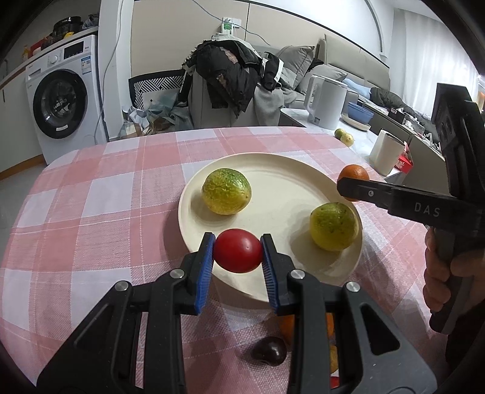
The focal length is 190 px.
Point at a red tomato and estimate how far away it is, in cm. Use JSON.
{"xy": [238, 251], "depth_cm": 11.1}
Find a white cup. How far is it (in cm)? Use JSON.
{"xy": [386, 151], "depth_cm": 45.9}
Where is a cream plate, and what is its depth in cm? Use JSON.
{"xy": [273, 170], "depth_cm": 26.5}
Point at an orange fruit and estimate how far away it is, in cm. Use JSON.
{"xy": [288, 327], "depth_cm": 10.7}
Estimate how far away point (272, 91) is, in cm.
104.5
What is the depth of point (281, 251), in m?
0.177
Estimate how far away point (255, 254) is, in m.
0.113
